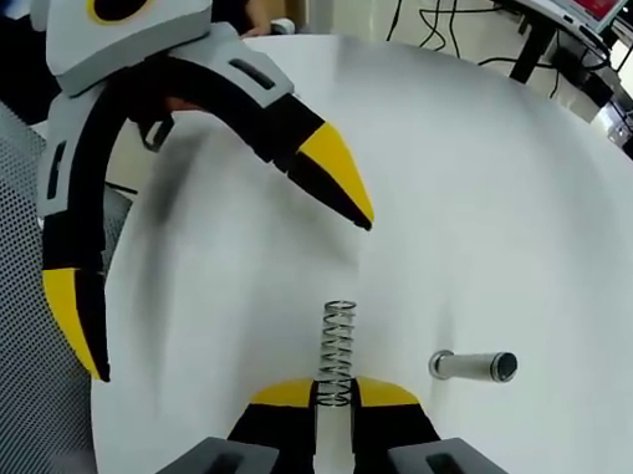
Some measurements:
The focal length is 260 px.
Question: 3.3 cm of clearance, enough for the spring? Answer yes or no.
Answer: yes

